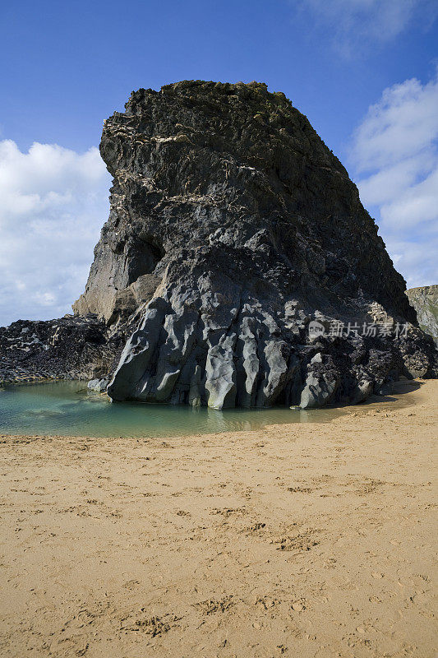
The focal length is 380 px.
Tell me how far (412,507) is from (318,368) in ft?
34.3

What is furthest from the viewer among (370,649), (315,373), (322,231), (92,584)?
(322,231)

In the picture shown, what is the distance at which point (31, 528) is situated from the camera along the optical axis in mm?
3912

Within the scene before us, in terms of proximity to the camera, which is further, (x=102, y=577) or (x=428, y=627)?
(x=102, y=577)

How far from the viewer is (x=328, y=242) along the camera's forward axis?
26500 millimetres

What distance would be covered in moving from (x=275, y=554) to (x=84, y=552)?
5.81 feet

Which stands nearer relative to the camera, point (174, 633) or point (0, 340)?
point (174, 633)

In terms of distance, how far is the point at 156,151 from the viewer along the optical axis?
23.0 meters

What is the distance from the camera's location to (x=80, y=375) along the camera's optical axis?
23281 mm

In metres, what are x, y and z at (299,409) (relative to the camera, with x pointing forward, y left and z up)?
(13.83, -2.96, -2.95)

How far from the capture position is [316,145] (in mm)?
28562

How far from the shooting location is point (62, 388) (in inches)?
766

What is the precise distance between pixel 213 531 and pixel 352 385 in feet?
42.0

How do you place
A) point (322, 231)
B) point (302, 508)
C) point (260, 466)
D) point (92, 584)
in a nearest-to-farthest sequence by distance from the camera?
point (92, 584) → point (302, 508) → point (260, 466) → point (322, 231)

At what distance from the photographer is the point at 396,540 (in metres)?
3.65

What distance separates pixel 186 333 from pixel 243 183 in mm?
11314

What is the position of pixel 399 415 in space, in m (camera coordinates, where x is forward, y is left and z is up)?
(11.68, -5.61, -2.69)

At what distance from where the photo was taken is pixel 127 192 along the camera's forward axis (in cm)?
2309

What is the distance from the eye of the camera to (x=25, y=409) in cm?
1338

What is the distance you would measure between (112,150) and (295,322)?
16.8m

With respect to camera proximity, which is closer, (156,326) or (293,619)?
(293,619)

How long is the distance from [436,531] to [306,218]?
24.5 m

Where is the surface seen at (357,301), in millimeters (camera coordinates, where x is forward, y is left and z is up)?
(24125, -8855, 1766)
